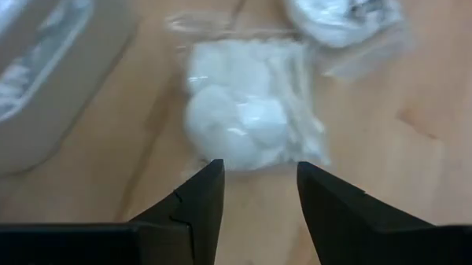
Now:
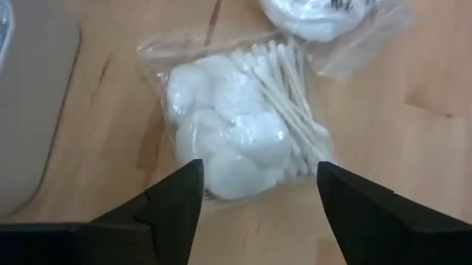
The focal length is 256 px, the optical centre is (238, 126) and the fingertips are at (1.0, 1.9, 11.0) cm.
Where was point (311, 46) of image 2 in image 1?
[322, 48]
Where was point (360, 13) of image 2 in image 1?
[371, 29]
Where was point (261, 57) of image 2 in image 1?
[276, 50]
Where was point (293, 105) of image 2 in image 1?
[296, 97]
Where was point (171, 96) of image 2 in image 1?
[188, 68]
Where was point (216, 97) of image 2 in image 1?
[230, 77]
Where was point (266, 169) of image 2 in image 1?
[264, 148]
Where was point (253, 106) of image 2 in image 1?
[262, 91]
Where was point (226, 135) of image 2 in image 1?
[234, 112]
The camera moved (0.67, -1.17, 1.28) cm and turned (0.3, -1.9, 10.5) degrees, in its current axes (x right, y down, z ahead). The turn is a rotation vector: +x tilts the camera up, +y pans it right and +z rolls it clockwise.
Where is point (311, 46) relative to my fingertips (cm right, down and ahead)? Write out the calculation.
Match in image 1: (322, 48)
Lens distortion: small
Corrected for the turn = (322, 48) rotated by (-0.3, 1.9, -10.5) degrees = (316, 34)
Disparity in y = 34 − 46 = -12 px
Pixels from centre = 34 − 126 = -92 px
Depth = (focal length × move down − pixels from centre × move ahead) / disparity = (256 × (-1.17) − (-92) × 1.28) / (-12) = (-299.52 − (-117.76)) / (-12) = -181.76 / (-12) = 15.1 cm
Right of the camera = (x − centre x) × depth / focal length = (311 − 238) × 15.1 / 256 = 4.3 cm
Down from the camera = (y − centre y) × depth / focal length = (46 − 126) × 15.1 / 256 = -4.7 cm
From the fingertips = (right, down, depth) − fingertips = (4.3, -4.7, 15.1) − (1.0, 1.9, 11.0) = (3.3, -6.6, 4.1) cm
Between the fingers? no
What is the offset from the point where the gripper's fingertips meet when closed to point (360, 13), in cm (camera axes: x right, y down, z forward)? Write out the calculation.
Match in image 1: (371, 29)
Lens distortion: small
Corrected for the turn = (371, 29) rotated by (-0.3, 1.9, -10.5) degrees = (361, 5)
Disparity in y = 5 − 13 = -8 px, too small to triangulate
Depth by eye ≈ 15.0 cm
Right of the camera ≈ 7.3 cm
Down from the camera ≈ -6.7 cm
From the fingertips = (right, down, depth) − fingertips = (7.3, -6.7, 15.0) − (1.0, 1.9, 11.0) = (6.3, -8.6, 4.0) cm
Between the fingers? no
